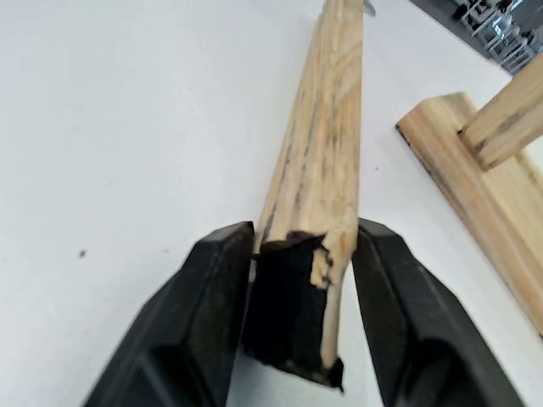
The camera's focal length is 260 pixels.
1. Is the point at column 501, row 115 nearer the camera than the point at column 46, row 259 is? Yes or no?
No.
2. Where along the depth axis is the point at column 176, row 287, counting from the camera?
6.0 centimeters.
3. I'd like the distance from the camera to the point at column 343, row 232.
8.2 centimeters.
4. Depth reading at the point at column 52, row 248?
8.4 centimeters.
5. Range to the point at column 498, row 219?
18.6 centimeters.
6. Tell me the distance from the camera to the point at column 333, row 149.
10.3 centimeters.
7. The point at column 343, row 232 is how far from the point at column 52, row 248?
9.5 centimeters.
